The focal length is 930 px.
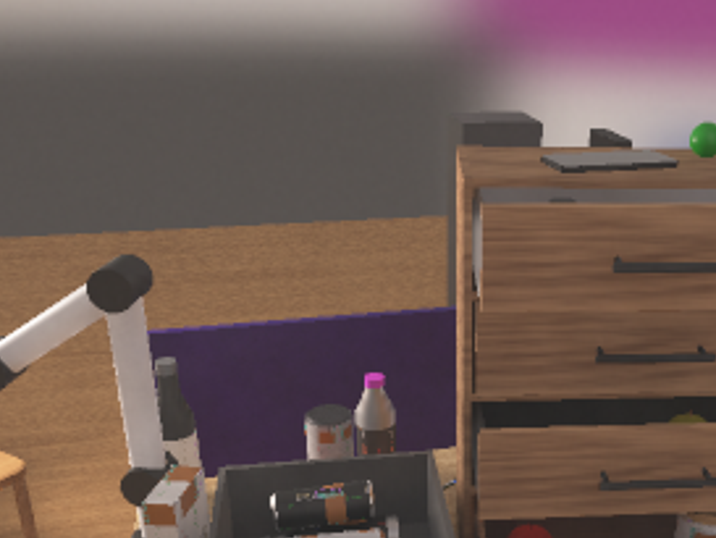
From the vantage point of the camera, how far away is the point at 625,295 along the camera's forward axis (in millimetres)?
1028

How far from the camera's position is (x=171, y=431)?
143.4 centimetres

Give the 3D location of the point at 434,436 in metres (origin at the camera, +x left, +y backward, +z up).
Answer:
(-0.158, -1.935, -0.351)

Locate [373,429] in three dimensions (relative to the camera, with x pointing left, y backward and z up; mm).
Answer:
(-25, -1437, -246)

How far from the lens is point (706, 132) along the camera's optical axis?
1.155 meters

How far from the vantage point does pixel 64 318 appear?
1.247 m

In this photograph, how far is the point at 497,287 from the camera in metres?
1.034

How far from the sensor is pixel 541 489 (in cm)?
110.4

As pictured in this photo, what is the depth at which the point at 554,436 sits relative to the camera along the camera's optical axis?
3.547 ft

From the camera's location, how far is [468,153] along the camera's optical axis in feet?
3.987

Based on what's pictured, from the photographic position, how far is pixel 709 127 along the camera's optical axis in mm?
1157
